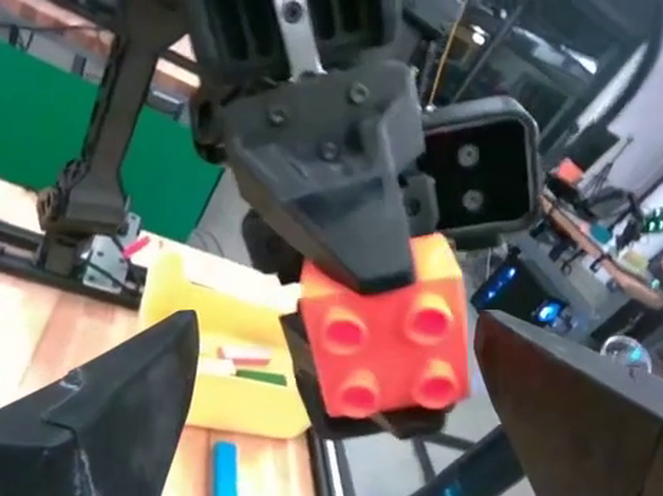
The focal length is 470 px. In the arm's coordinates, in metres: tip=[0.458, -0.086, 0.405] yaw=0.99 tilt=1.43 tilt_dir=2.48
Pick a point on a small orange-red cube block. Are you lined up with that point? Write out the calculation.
Small orange-red cube block: pixel (388, 337)
Where the gripper would land if lowered vertically: (351, 334)
Offset right in the picture: about 0.000 m
Offset up in the picture: about -0.013 m
Picture right, in the arm's axes = (cos(yaw), sin(yaw)) = (cos(0.99), sin(0.99)) = (0.549, 0.836)
Picture up, in the arm's axes = (-sin(yaw), cos(yaw)) = (-0.836, 0.549)
Move = offset right * picture right + offset up * picture up = 0.000 * (0.549, 0.836) + (-0.013) * (-0.836, 0.549) = (0.011, -0.007) m
Goal = tip + move = (0.458, -0.086) + (0.011, -0.007) = (0.469, -0.093) m
Distance to move = sqrt(0.011^2 + (-0.007)^2) = 0.013 m
Lined up (within 0.02 m)? 0.013 < 0.02, so yes
